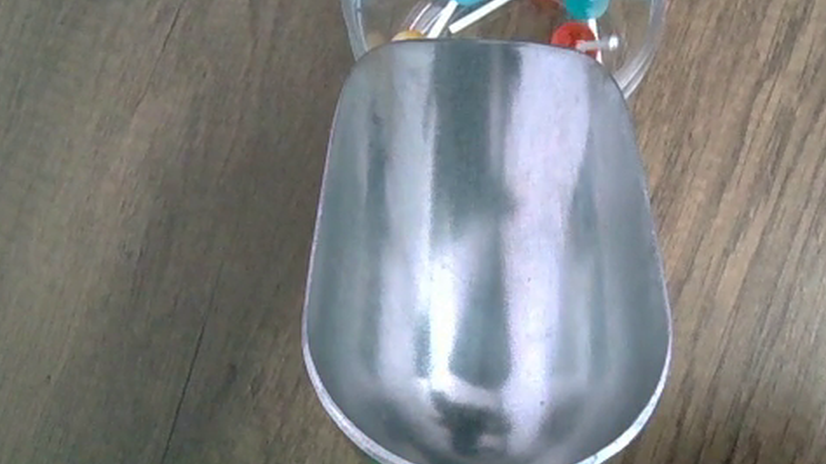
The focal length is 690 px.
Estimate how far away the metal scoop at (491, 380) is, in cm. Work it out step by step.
Real size ≈ 5.4 cm
Endpoints: (305, 359), (655, 400)
Apparent size = sqrt((655 - 305)^2 + (400 - 359)^2) = 352 px
Depth = focal length * real size / apparent size = 690 * 5.4 / 352 = 10.6 cm
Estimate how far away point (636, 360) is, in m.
0.104
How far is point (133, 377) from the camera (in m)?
0.230
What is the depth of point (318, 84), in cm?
23.3
